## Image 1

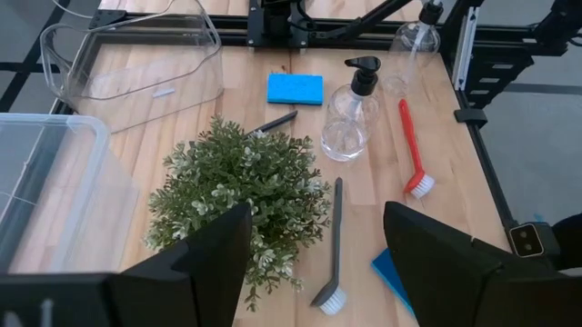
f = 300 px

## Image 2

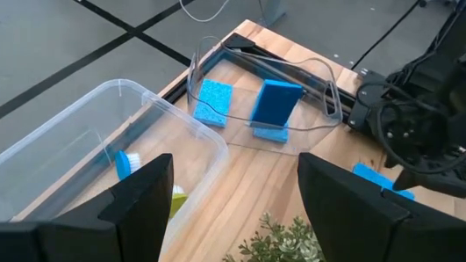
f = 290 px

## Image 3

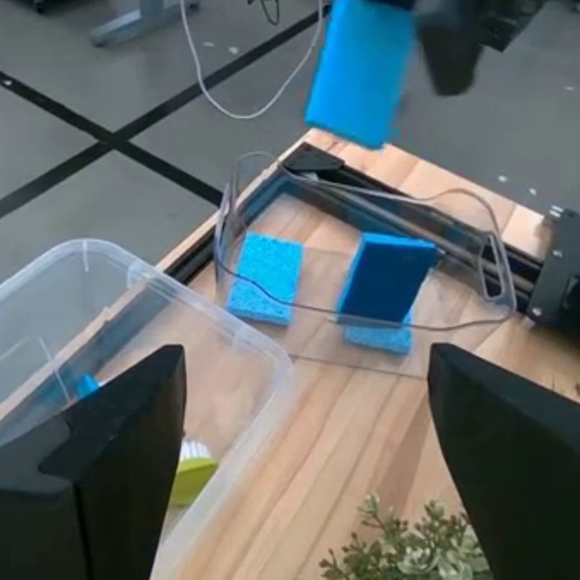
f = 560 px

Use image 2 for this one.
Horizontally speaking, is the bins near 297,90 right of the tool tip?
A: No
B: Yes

B

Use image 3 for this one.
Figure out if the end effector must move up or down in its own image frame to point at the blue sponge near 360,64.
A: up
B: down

A

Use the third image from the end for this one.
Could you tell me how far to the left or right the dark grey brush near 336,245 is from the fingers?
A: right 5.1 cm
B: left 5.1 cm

A

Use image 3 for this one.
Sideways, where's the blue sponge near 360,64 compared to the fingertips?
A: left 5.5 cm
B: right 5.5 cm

B

